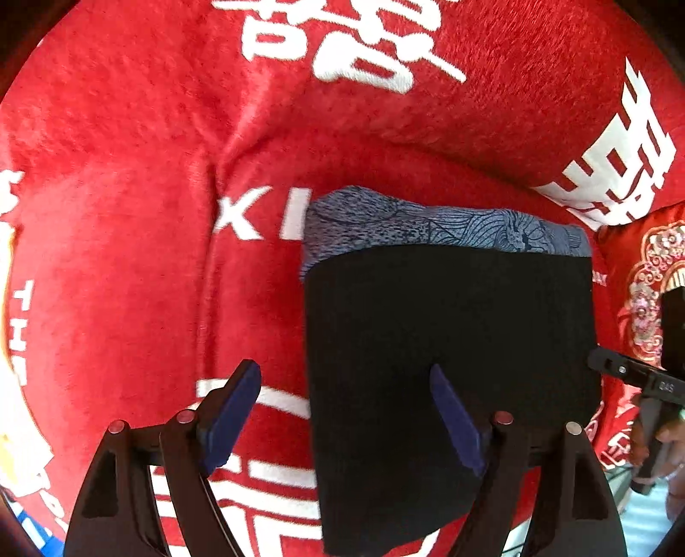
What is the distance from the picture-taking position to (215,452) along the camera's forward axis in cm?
6.6

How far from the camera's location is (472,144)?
7.37 inches

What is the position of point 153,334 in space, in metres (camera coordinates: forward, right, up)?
(0.156, -0.139, -0.031)

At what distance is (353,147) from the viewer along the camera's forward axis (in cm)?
21.7

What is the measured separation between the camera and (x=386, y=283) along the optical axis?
123 mm

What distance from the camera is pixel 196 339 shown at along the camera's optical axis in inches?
6.79

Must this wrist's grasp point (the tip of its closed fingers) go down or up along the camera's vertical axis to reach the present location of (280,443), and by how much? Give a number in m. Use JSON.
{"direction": "down", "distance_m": 0.069}

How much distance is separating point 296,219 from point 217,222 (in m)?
0.070

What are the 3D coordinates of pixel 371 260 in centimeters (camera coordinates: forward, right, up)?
(12.3, 1.3, 1.5)

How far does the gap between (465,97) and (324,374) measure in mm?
201

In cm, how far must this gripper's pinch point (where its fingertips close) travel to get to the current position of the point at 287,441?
8.1

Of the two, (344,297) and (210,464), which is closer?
(210,464)

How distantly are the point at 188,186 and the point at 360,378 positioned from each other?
0.205 m

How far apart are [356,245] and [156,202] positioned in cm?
17.9

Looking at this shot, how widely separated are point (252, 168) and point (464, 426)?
0.778ft

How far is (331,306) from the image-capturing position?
0.124 meters

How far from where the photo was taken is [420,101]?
148mm

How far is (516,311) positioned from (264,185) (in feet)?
0.700

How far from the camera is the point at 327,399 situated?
0.116 m

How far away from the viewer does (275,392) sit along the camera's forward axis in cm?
16.6

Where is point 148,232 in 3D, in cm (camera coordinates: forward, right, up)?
(16.7, -15.7, 4.8)

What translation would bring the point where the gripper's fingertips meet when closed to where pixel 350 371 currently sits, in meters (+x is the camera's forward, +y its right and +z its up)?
(-0.013, 0.003, -0.002)

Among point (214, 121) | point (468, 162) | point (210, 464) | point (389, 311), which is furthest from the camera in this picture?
point (468, 162)

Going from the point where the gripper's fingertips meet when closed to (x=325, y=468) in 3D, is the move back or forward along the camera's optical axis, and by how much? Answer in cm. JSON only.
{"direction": "back", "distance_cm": 2.5}

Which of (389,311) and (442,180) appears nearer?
(389,311)

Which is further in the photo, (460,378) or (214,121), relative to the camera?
(214,121)

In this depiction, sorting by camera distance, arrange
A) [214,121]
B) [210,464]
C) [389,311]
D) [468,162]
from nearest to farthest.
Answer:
[210,464]
[389,311]
[214,121]
[468,162]
